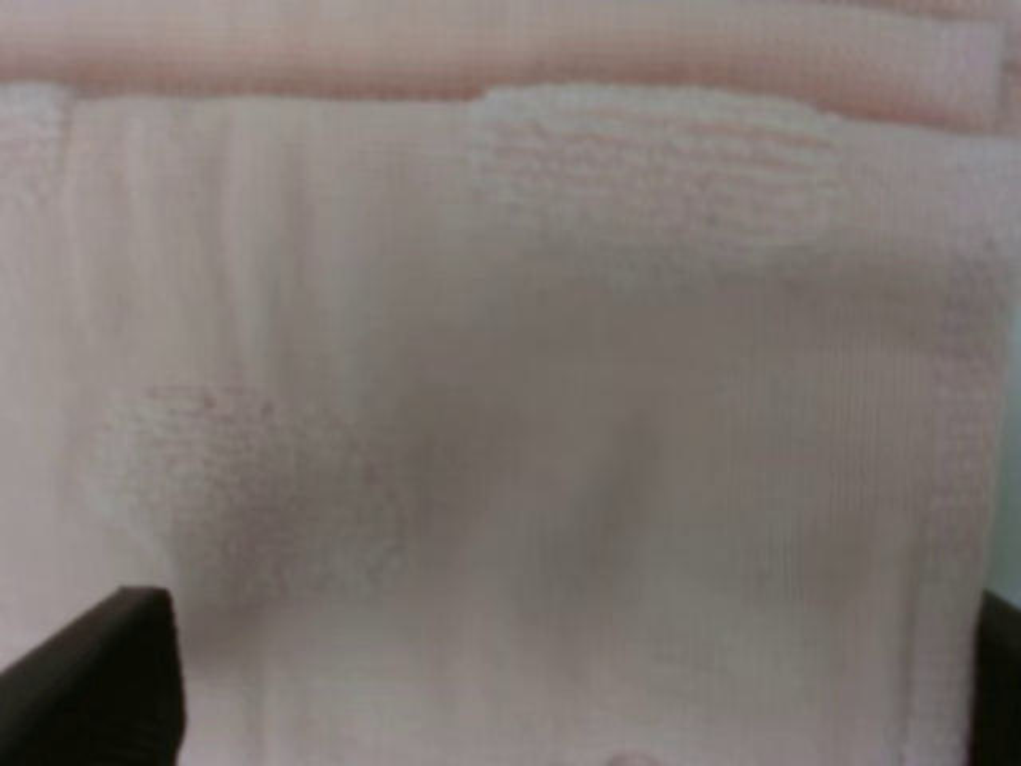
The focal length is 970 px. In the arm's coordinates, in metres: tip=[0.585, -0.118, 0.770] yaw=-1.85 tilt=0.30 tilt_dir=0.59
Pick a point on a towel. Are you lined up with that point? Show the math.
Towel: pixel (544, 423)
Spot straight below the gripper: (534, 628)
Error right in the picture ≈ 0.001 m
Error up in the picture ≈ 0.026 m
Picture right, in the arm's axes = (cos(yaw), sin(yaw)) = (cos(-1.85), sin(-1.85)) = (-0.276, -0.961)
Picture up, in the arm's axes = (-sin(yaw), cos(yaw)) = (0.961, -0.276)
Move = error right × picture right + error up × picture up = 0.001 × (-0.276, -0.961) + 0.026 × (0.961, -0.276) = (0.025, -0.008) m
Target = tip + move = (0.585, -0.118) + (0.025, -0.008) = (0.610, -0.126) m
Length of the move = √(0.025² + (-0.008)²) = 0.026 m
Lined up (within 0.02 m)? 0.026 ≥ 0.02, so no
